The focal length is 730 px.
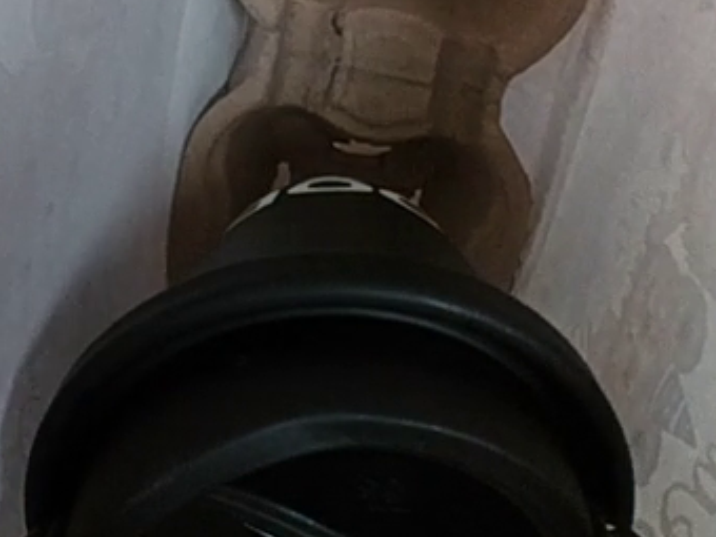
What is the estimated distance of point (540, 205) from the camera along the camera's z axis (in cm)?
21.1

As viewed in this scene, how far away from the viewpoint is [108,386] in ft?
0.287

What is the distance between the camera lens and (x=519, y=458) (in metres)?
0.078

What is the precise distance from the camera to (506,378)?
0.291 ft

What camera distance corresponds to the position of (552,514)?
80 mm

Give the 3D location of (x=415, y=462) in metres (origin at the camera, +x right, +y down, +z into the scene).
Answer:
(0.007, 0.022, 0.082)

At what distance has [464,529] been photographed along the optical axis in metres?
0.086

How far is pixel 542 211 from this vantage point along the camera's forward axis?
21.1cm

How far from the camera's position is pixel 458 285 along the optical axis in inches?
3.52

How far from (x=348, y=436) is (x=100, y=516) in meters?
0.030

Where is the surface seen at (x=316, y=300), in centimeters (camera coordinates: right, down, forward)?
(-0.5, 0.4, 8.5)

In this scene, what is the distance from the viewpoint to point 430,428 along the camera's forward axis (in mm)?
75

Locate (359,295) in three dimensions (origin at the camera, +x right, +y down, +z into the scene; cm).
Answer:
(0.0, 0.3, 8.6)

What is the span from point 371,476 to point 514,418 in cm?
1.8
